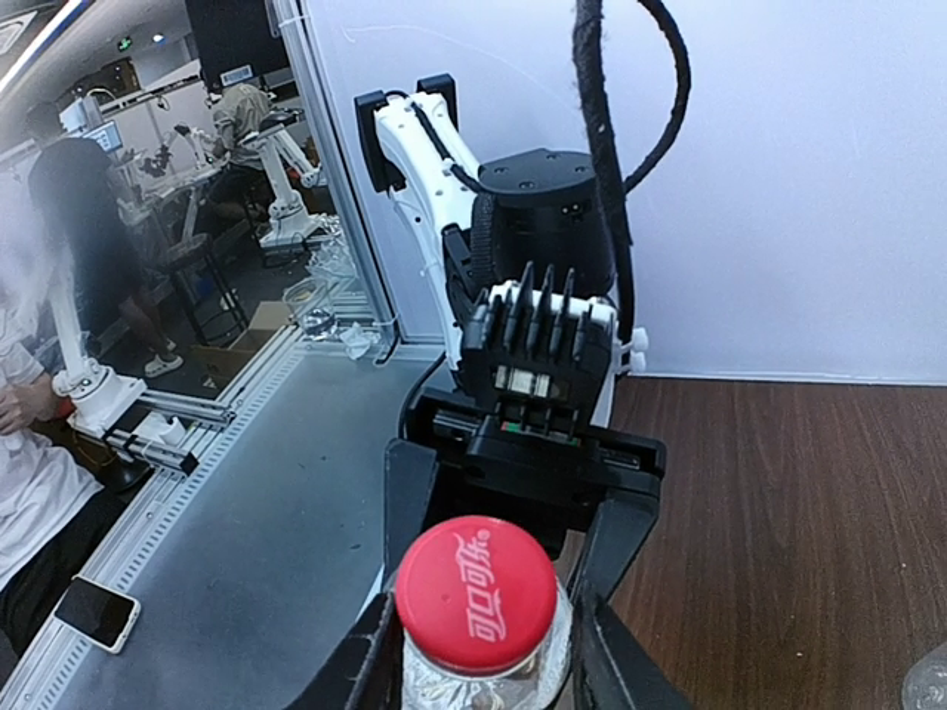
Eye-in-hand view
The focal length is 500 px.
Q: Are my fingertips within 3cm of the red cap at (475, 590)?
a: Yes b: No
A: a: Yes
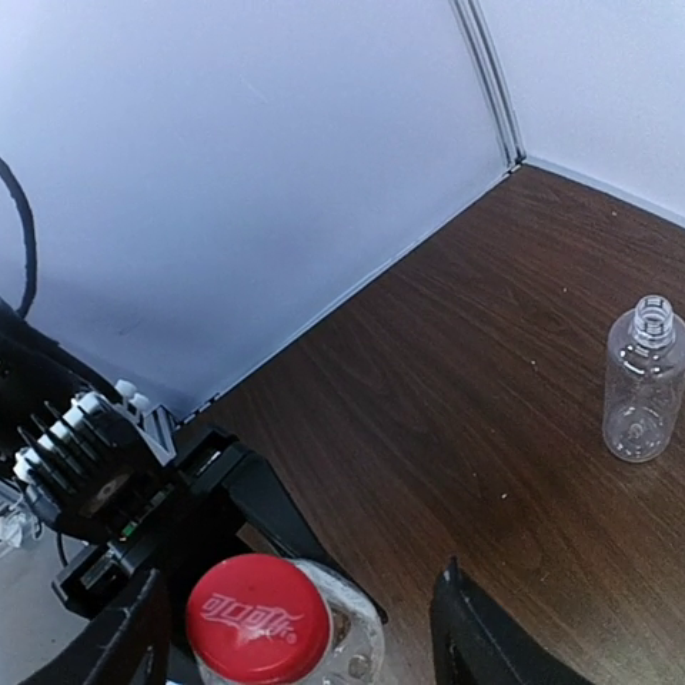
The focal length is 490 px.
Q: Are my fingertips within 40cm of the bottle at (651, 343)?
a: Yes b: No
A: a: Yes
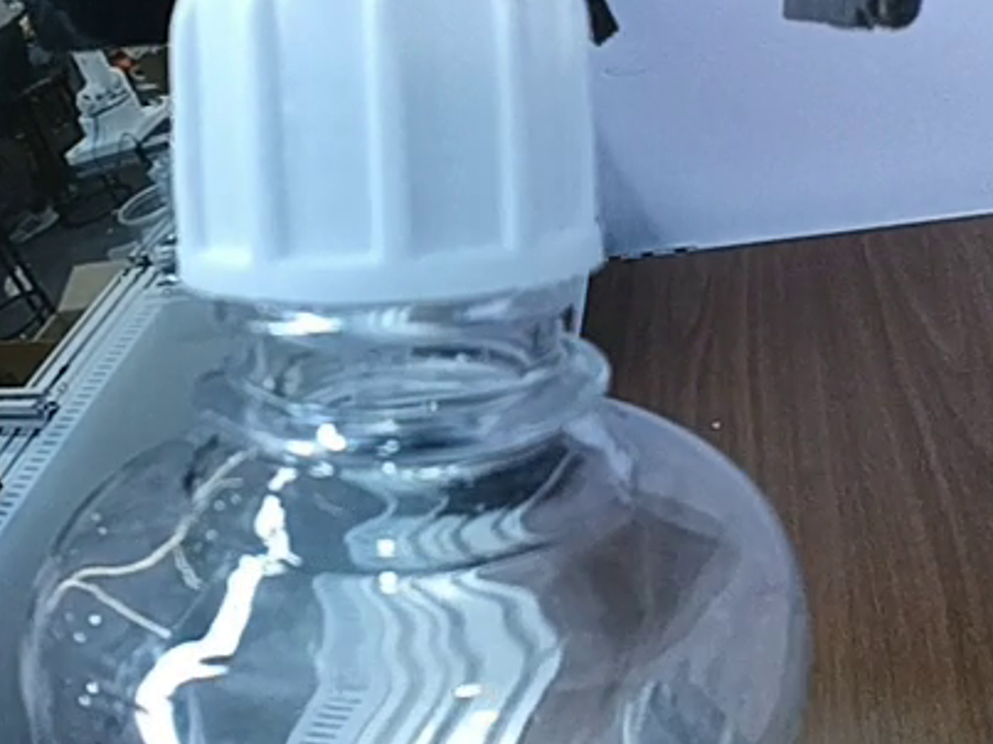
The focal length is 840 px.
Q: Are my fingertips within 10cm of the bottle at (333, 558)?
a: Yes b: No
A: a: Yes
